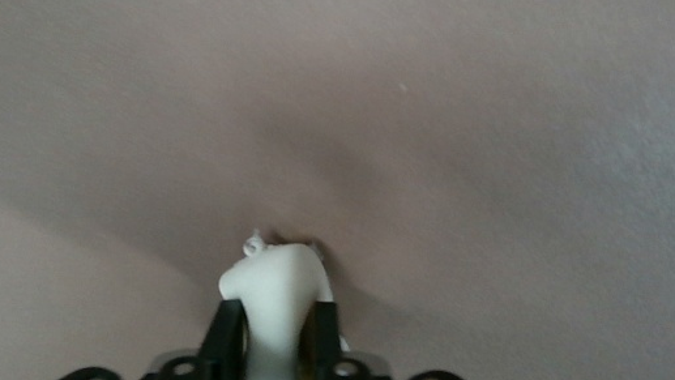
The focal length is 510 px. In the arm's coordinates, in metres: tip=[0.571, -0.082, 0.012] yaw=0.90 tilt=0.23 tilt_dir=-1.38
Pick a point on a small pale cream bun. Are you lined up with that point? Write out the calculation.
Small pale cream bun: at (274, 345)
Spot straight below the gripper: (276, 351)
Error right in the image ≈ 0.005 m
Error up in the image ≈ 0.015 m
Image right, in the arm's axes = (cos(yaw), sin(yaw)) = (cos(0.90), sin(0.90)) = (0.622, 0.783)
Image up, in the arm's axes = (-sin(yaw), cos(yaw)) = (-0.783, 0.622)
Move = error right × image right + error up × image up = 0.005 × (0.622, 0.783) + 0.015 × (-0.783, 0.622) = (-0.009, 0.013) m
Target = tip + move = (0.571, -0.082) + (-0.009, 0.013) = (0.562, -0.069) m
Length of the move = √((-0.009)² + 0.013²) = 0.016 m
Lined up (within 0.02 m)? 0.016 < 0.02, so yes
